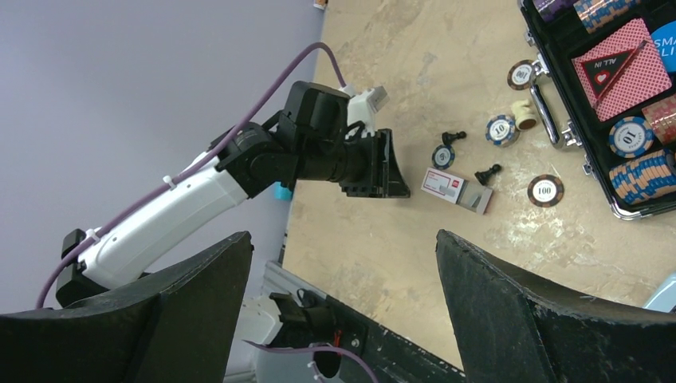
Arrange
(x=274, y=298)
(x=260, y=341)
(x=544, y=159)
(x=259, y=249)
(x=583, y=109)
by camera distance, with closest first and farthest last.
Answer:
(x=583, y=109) < (x=544, y=159) < (x=260, y=341) < (x=274, y=298) < (x=259, y=249)

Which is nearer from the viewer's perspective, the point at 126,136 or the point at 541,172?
the point at 541,172

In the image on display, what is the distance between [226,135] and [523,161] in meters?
0.364

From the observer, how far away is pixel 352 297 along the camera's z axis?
2.123ft

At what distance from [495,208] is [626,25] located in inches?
9.33

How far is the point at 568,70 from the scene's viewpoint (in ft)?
1.279

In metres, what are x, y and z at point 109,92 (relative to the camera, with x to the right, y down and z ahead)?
(-0.444, -0.197, 0.647)

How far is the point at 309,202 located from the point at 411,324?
36.8 cm

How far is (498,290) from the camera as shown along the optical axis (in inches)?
3.55

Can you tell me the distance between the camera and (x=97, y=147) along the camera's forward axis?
647mm

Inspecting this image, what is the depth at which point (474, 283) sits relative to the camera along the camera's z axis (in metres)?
0.107

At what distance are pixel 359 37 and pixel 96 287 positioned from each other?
2.097ft

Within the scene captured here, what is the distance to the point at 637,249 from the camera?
0.340 metres

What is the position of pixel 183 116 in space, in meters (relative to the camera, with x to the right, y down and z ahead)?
(-0.342, -0.171, 0.734)

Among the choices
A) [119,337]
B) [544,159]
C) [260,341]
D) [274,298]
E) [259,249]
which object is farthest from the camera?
[259,249]

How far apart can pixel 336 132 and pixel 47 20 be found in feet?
1.858

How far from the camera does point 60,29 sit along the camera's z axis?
594 mm

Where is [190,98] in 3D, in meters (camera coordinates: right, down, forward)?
(-0.329, -0.209, 0.737)

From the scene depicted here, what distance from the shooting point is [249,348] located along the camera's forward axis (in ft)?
2.935

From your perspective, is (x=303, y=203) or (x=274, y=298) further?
(x=303, y=203)

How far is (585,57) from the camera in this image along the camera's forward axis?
0.383 meters

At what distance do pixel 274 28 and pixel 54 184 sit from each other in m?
0.566
